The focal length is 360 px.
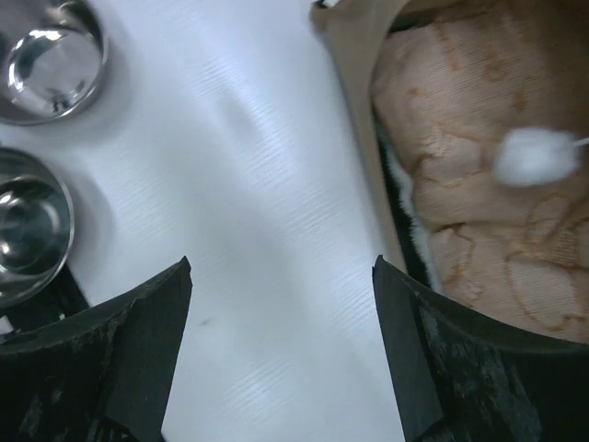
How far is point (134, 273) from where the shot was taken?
0.341m

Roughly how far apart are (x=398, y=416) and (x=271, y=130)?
0.975ft

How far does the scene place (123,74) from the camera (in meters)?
0.357

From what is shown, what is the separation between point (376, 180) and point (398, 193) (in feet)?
0.083

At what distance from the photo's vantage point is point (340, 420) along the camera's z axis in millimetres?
333

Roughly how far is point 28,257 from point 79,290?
0.195 feet

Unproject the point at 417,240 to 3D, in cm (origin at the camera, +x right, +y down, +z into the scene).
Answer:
(10.5, 1.6, 31.6)

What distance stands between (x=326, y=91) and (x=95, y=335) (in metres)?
0.328

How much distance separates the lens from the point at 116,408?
88mm

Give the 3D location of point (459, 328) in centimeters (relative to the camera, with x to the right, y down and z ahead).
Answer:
(3.6, 2.4, 8.0)

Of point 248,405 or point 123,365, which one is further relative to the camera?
point 248,405

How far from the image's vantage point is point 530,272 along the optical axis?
25.3cm

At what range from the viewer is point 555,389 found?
0.163ft

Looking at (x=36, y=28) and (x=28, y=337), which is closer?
(x=28, y=337)

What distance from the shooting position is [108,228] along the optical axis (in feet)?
1.129

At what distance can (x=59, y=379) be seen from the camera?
0.067 meters

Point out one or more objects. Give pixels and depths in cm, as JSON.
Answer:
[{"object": "cushion", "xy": [479, 185], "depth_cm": 26.9}]

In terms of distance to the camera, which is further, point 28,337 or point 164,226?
point 164,226
